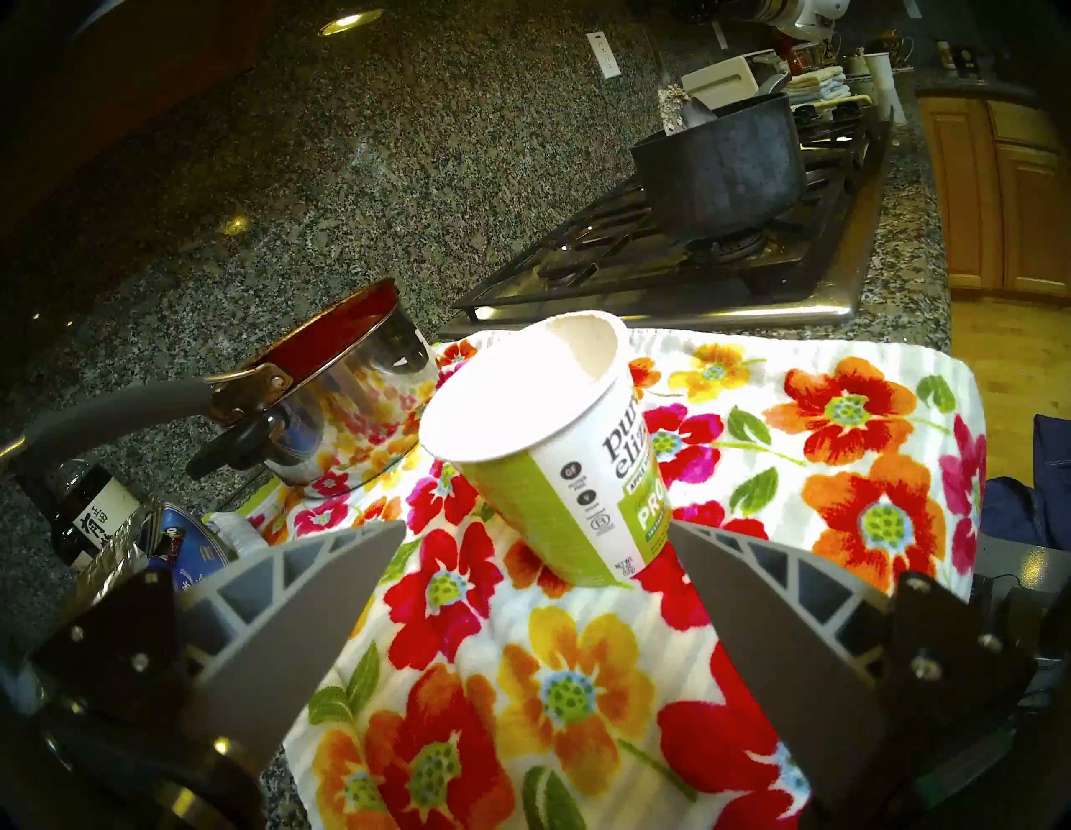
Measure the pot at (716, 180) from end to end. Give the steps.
Real span ≈ 13.6 cm
Edge pixels: (646, 197), (799, 147)
Span in pixels = √((799 − 646)² + (197 − 147)²) = 161 px
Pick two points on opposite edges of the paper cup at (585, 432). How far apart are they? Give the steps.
Real span ≈ 6.5 cm
Edge pixels: (504, 517), (632, 385)
Span in pixels = √((632 − 504)² + (517 − 385)²) = 184 px
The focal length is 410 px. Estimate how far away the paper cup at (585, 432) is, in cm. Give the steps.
Depth = focal length × real span ÷ span in pixels = 410 × 6.5 ÷ 184 = 14.5 cm
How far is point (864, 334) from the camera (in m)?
0.217
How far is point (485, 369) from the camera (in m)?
0.184
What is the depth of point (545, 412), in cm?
18.0
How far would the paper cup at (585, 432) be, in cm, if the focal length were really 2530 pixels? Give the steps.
Depth = focal length × real span ÷ span in pixels = 2530 × 6.5 ÷ 184 = 89.4 cm
